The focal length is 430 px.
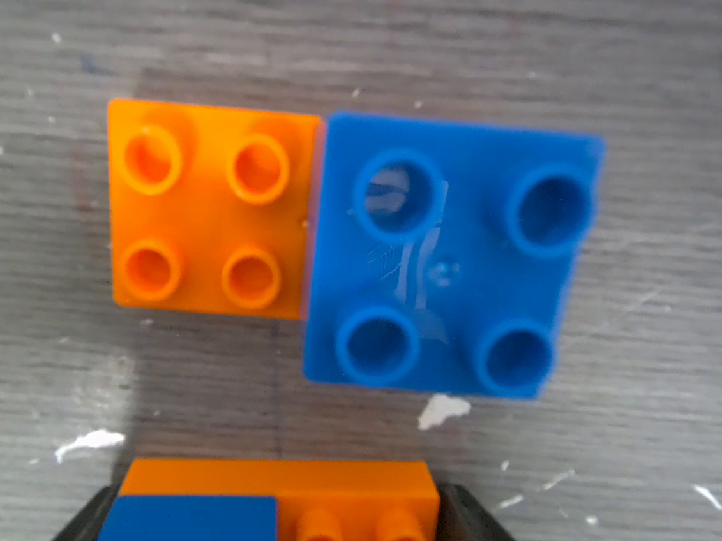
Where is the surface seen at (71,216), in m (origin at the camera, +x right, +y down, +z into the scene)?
(-0.053, -0.009, 0.071)

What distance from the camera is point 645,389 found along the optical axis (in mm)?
98

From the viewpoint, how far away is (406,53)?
0.072 meters

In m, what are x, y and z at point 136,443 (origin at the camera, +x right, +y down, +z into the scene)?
(-0.048, 0.034, 0.085)

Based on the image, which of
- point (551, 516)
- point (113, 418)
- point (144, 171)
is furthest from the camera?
point (551, 516)

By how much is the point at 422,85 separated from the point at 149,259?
52mm

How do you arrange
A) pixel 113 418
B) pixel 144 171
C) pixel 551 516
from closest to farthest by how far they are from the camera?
pixel 144 171
pixel 113 418
pixel 551 516

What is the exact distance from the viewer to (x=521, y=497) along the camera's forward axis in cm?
10.2

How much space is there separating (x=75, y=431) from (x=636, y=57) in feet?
0.404

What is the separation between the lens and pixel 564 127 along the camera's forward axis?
7.9 centimetres

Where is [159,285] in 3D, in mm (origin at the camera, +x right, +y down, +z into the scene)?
(-31, 2, 62)

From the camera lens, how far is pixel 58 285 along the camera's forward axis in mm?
74

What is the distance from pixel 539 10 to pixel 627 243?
0.042 meters

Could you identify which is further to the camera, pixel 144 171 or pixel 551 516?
pixel 551 516

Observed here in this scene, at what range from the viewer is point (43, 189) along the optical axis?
0.225 ft

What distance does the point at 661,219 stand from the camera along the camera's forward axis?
0.286ft

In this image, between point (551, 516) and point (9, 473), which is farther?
point (551, 516)

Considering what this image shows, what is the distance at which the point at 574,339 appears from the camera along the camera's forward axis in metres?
0.092

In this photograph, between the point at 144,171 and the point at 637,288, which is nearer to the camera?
the point at 144,171

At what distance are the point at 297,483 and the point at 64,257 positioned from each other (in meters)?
0.061

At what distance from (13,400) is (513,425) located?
0.104 m

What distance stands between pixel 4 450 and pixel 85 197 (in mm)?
56

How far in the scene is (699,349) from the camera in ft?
0.316
